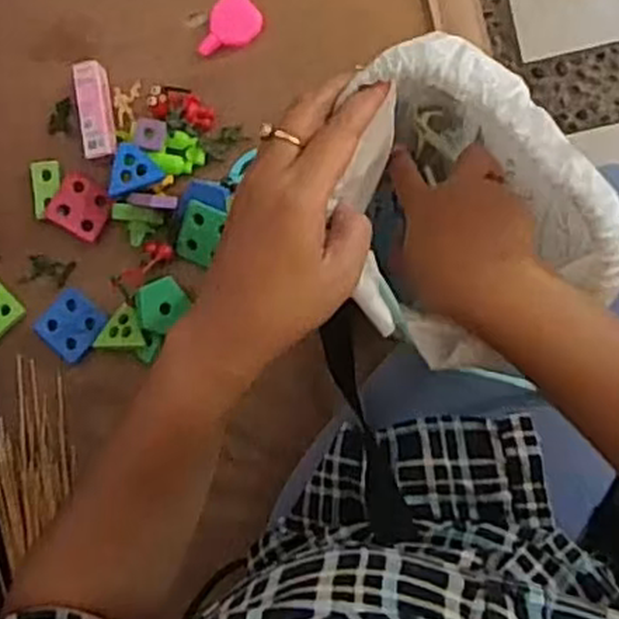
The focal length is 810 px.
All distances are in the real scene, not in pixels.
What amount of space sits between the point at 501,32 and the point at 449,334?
0.72m

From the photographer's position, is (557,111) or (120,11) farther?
(557,111)

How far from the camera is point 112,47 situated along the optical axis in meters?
0.74

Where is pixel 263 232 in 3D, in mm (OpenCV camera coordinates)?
(-22, -36, 378)

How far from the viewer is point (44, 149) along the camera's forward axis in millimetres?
752

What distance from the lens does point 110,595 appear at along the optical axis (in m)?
0.43

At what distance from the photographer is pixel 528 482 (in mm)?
563

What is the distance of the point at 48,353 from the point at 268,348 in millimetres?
419

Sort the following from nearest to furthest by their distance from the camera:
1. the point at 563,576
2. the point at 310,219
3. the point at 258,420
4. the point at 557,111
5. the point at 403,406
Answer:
the point at 310,219, the point at 563,576, the point at 403,406, the point at 258,420, the point at 557,111

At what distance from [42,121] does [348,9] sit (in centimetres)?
29.9

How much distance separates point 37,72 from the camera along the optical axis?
74.6 centimetres

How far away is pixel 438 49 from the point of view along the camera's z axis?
0.41 m

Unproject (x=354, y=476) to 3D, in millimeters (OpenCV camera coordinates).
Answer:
(31, 117, 574)

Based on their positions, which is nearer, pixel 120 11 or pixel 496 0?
pixel 120 11

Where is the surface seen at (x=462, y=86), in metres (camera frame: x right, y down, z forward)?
(0.076, -0.111, 0.404)

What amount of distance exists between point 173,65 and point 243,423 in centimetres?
33.0

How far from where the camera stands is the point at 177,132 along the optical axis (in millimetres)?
723

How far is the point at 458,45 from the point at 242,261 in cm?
16.0

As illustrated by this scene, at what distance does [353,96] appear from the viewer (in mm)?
399

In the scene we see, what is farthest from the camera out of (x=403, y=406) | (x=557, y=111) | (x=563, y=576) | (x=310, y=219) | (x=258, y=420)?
(x=557, y=111)

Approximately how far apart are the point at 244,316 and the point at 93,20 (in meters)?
0.48

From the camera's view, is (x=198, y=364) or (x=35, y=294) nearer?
(x=198, y=364)

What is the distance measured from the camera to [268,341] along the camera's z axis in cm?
38.6
